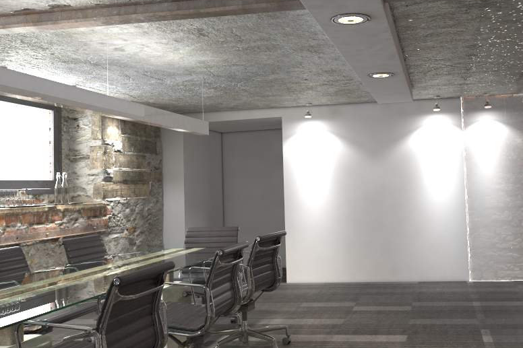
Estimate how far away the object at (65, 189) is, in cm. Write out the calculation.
Edge pixels: (65, 172), (66, 203)
Actual size ≈ 30.2 cm
Size in pixels = √((66 − 65)² + (203 − 172)²) = 31 px
Focal length ≈ 600 px
Depth = focal length × actual size / size in pixels = 600 × 30.2 / 31 = 584.5 cm
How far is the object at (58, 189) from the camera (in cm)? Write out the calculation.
Edge pixels: (58, 172), (58, 204)
Actual size ≈ 29.9 cm
Size in pixels = 204 − 172 = 32 px
Depth = focal length × actual size / size in pixels = 600 × 29.9 / 32 = 560.6 cm
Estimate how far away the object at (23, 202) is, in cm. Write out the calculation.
Edge pixels: (9, 204), (34, 203)
Actual size ≈ 22.2 cm
Size in pixels = √((34 − 9)² + (204 − 203)²) = 25 px
Depth = focal length × actual size / size in pixels = 600 × 22.2 / 25 = 532.8 cm
